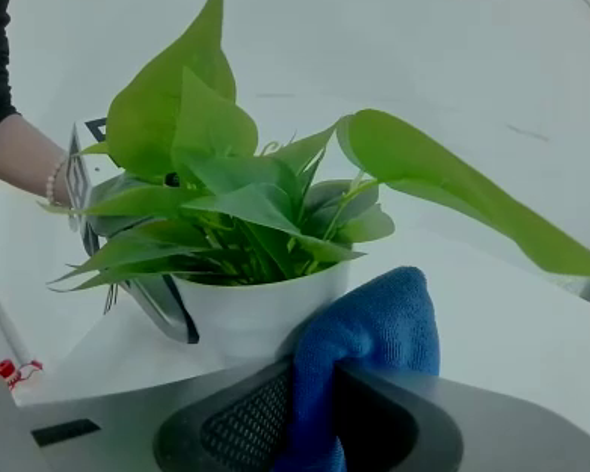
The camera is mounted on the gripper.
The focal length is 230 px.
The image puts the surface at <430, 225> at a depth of 51.1 cm.
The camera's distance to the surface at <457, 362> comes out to 32.3 cm.
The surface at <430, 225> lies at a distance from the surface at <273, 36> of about 55.5 cm.
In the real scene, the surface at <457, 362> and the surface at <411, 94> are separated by 56.8 cm, point to point.
